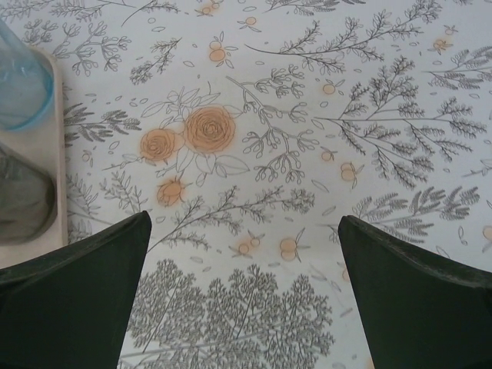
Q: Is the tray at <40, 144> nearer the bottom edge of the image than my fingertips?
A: No.
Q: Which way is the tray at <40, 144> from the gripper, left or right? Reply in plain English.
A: In this image, the tray at <40, 144> sits on the gripper's left.
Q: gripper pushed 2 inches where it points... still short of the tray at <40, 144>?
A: yes
